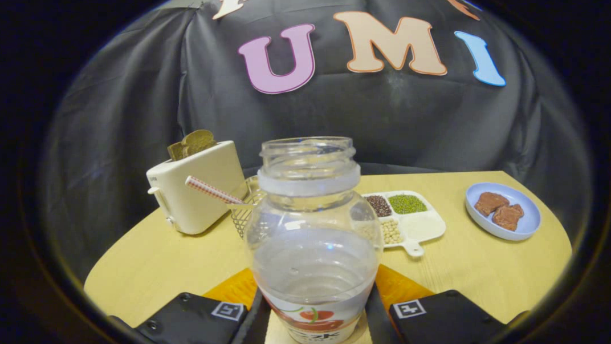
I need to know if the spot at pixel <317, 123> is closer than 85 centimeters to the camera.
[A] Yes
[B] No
A
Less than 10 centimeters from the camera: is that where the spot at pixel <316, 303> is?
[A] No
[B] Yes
B
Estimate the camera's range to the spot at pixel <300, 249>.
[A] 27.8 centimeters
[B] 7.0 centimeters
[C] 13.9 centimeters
B
